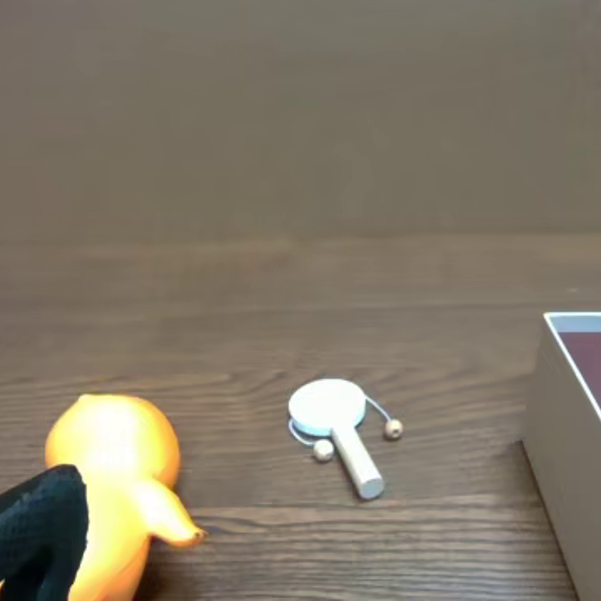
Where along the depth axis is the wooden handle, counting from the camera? Approx. 299 mm.
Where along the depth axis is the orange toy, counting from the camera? Approx. 263 mm.
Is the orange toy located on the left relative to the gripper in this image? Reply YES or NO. YES.
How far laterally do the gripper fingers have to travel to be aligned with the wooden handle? 3 mm right.
